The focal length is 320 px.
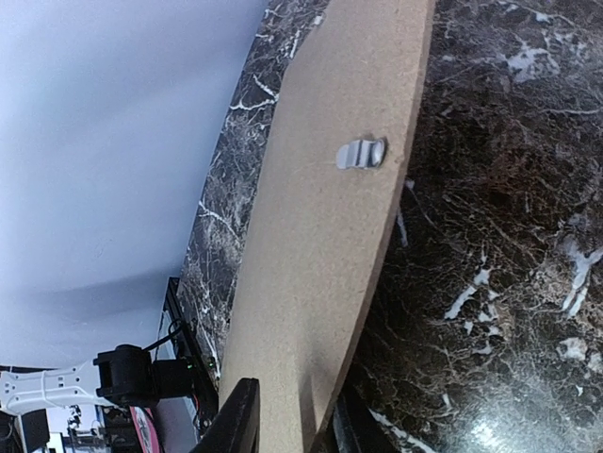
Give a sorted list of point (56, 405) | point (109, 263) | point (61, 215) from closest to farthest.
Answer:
point (56, 405) < point (61, 215) < point (109, 263)

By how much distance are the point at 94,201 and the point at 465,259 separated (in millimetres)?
532

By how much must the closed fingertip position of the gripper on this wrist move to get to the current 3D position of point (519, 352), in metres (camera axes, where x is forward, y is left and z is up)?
(0.040, -0.120, -0.014)

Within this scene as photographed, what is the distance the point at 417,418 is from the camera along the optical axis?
0.572 feet

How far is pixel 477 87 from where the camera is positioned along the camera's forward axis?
6.53 inches

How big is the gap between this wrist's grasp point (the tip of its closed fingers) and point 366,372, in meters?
0.14

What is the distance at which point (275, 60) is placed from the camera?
366 mm

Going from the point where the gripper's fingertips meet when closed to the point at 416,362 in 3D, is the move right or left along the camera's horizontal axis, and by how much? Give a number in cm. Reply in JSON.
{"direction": "right", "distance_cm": 7.9}

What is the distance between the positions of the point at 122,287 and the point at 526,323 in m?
0.64

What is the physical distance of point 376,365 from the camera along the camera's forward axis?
0.21m

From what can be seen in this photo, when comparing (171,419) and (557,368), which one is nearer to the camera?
(557,368)

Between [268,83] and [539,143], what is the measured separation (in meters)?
0.32

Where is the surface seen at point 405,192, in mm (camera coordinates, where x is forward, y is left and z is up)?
(207, -75, 23)

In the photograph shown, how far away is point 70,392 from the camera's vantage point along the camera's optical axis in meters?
0.33

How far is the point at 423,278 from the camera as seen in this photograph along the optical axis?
7.46 inches

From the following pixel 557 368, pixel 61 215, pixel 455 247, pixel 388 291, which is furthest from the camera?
pixel 61 215

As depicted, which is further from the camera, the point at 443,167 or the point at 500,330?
the point at 443,167

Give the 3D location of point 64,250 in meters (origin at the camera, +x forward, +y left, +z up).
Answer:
(0.485, 0.414, -0.042)

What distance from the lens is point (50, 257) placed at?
0.48 metres

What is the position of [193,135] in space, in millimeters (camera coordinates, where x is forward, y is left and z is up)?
(495, 161, 149)

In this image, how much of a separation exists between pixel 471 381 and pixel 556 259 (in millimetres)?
83

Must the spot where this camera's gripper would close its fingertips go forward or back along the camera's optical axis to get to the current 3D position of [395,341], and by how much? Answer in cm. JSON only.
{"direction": "forward", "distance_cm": 10.6}

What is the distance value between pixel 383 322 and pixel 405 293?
27mm

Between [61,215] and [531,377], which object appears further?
[61,215]

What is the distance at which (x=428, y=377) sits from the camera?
175 millimetres

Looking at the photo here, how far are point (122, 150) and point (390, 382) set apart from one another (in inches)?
18.88

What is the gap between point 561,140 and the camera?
4.90 inches
